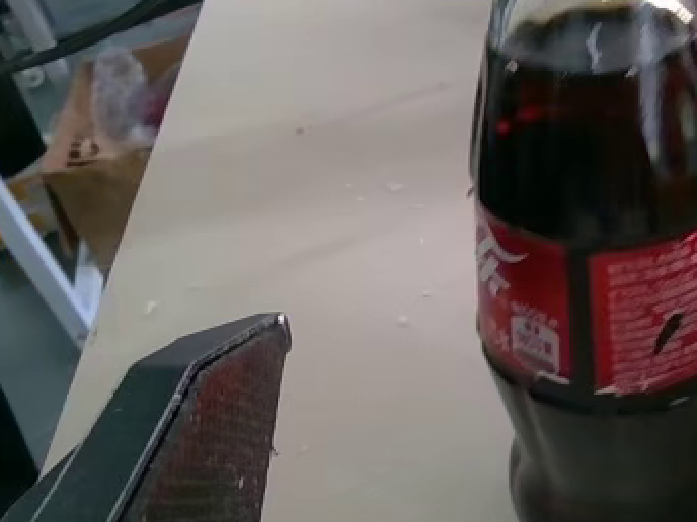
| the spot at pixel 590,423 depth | 15 centimeters |
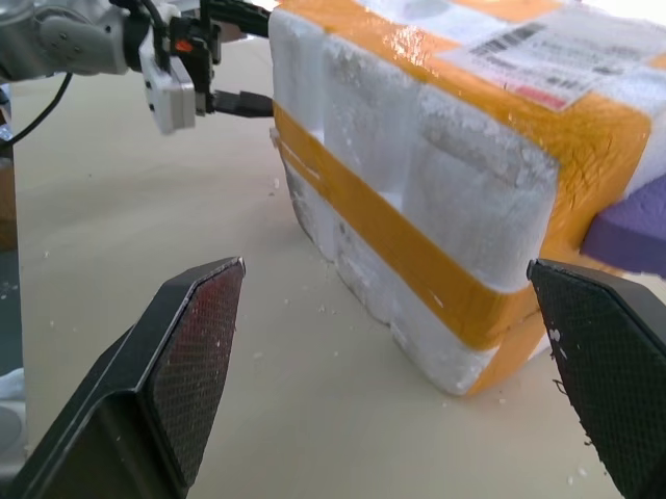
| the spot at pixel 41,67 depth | 36 centimeters |
